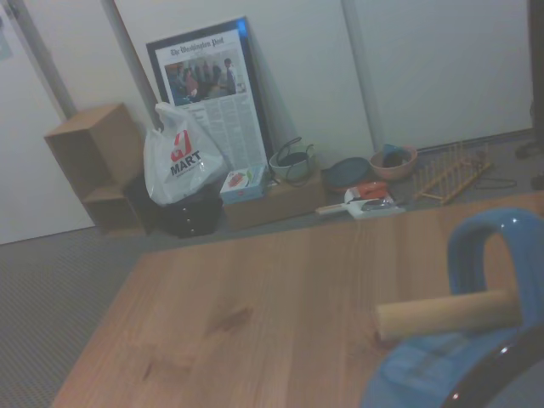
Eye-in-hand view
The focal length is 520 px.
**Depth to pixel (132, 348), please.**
0.52 meters

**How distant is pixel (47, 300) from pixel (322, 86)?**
1.45 meters

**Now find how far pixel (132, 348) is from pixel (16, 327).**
1.81 meters

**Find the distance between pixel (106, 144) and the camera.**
2.23 meters

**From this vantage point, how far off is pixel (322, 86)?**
2.17 meters

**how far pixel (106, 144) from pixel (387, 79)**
1.20 meters

